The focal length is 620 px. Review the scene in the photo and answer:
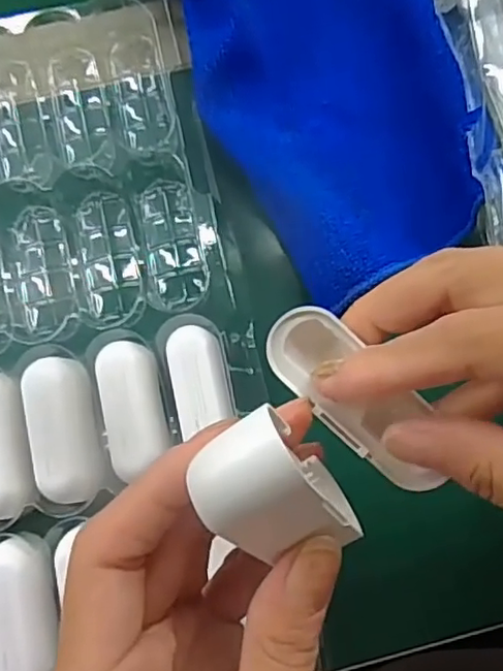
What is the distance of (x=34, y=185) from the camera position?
12.36 inches

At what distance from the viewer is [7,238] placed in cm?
31.4

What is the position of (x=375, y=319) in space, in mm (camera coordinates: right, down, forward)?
(36, -5, 177)

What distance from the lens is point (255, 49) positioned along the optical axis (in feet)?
1.005

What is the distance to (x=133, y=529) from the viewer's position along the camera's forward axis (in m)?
0.155

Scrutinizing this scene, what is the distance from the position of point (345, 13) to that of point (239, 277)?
0.146 meters

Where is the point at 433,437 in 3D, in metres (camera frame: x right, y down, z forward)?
(0.048, 0.027, 0.159)

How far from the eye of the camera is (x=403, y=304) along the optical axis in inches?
6.74

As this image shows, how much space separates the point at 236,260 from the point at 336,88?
0.327 ft

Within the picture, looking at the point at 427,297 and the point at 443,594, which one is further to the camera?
the point at 443,594

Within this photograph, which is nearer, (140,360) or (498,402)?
(498,402)

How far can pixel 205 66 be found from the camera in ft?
0.960

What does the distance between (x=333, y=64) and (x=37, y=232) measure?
0.169m

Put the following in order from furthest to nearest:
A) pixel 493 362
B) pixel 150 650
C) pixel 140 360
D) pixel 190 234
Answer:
pixel 190 234 > pixel 140 360 > pixel 150 650 > pixel 493 362

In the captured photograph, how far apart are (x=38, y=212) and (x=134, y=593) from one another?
21.2cm

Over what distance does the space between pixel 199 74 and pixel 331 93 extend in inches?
2.55

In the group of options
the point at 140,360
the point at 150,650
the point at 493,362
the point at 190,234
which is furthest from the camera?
the point at 190,234

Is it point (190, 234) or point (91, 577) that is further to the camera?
point (190, 234)

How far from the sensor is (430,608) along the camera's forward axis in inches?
12.27

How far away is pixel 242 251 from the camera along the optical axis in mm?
311

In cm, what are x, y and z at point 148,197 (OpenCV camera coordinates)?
(-4.9, -6.7, 31.0)

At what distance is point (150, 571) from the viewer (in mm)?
166

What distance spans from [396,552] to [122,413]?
16.5 centimetres
